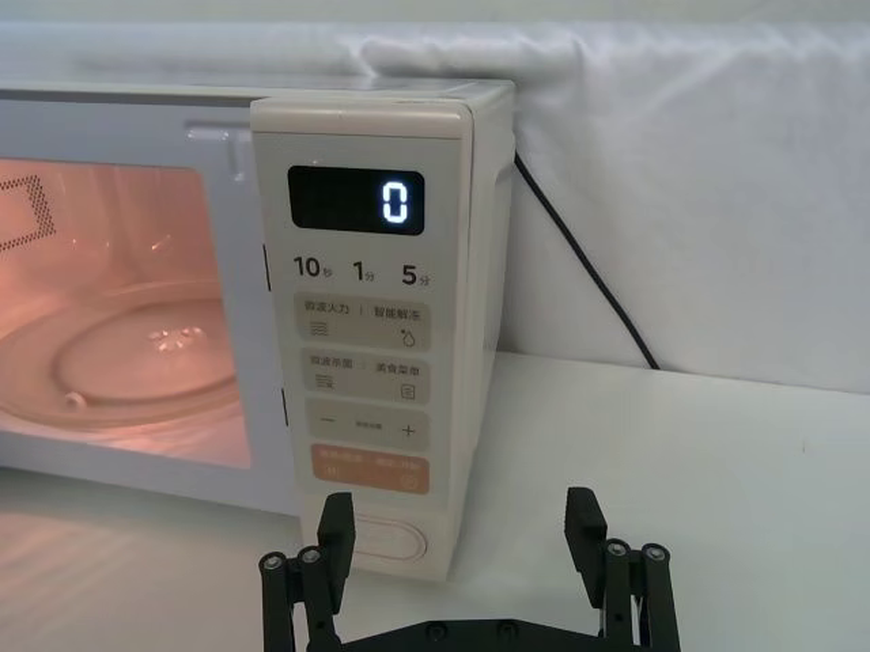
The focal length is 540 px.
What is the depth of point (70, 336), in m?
0.443
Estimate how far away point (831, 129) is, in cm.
39.4
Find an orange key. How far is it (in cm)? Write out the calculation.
Position in the image: (369, 470)
Edge pixels: (312, 460), (428, 477)
Span in pixels = sqrt((428 - 312)^2 + (477 - 460)^2) = 117 px
True span: about 5.8 cm
Distance = focal length * true span / span in pixels = 540 * 5.8 / 117 = 26.8 cm
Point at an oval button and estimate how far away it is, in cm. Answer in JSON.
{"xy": [384, 539], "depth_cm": 28.0}
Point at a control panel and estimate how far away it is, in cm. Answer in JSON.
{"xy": [360, 313], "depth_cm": 22.2}
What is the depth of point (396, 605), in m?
0.296
